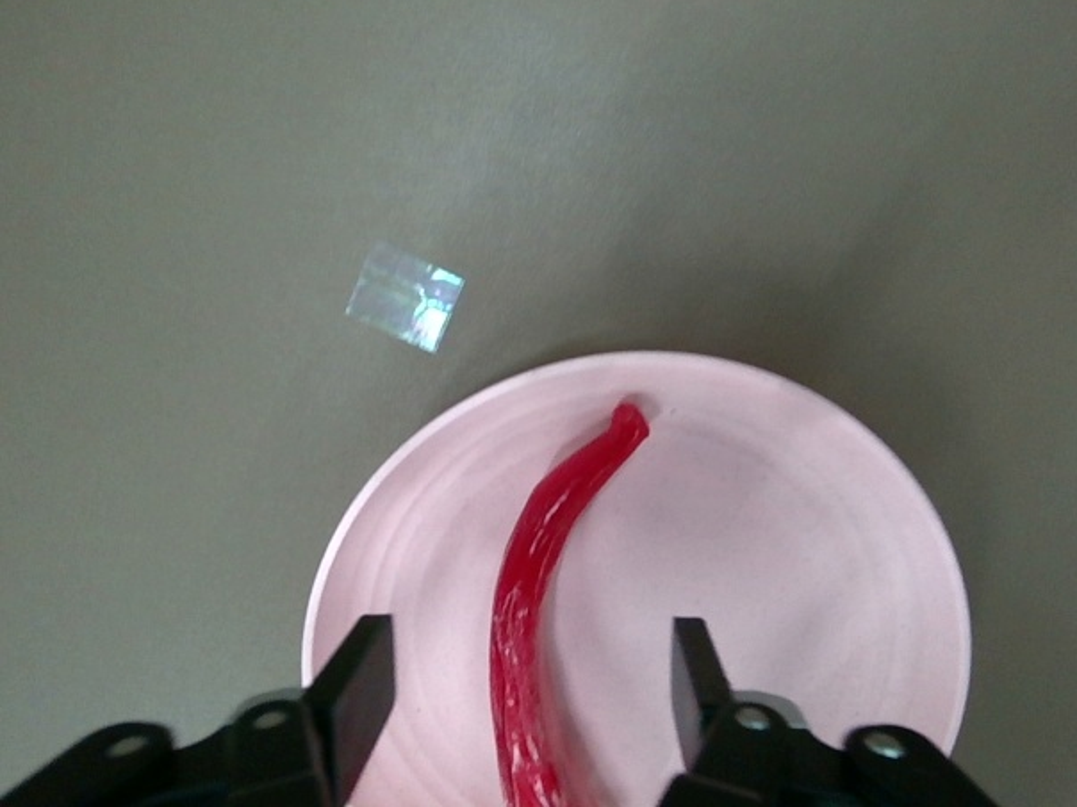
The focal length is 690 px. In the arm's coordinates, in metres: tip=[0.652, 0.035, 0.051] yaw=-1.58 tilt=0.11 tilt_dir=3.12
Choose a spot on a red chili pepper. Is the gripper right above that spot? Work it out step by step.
Red chili pepper: pixel (516, 620)
Spot straight below the gripper: (541, 571)
Error right in the picture ≈ -0.008 m
Error up in the picture ≈ -0.015 m
Picture right, in the arm's axes = (cos(yaw), sin(yaw)) = (cos(-1.58), sin(-1.58)) = (-0.009, -1.000)
Picture up, in the arm's axes = (-sin(yaw), cos(yaw)) = (1.000, -0.009)
Move = error right × picture right + error up × picture up = -0.008 × (-0.009, -1.000) + (-0.015) × (1.000, -0.009) = (-0.015, 0.008) m
New position = tip + move = (0.652, 0.035) + (-0.015, 0.008) = (0.637, 0.043) m
Length of the move = √((-0.015)² + 0.008²) = 0.017 m
Lined up (within 0.02 m)? 0.017 < 0.02, so yes
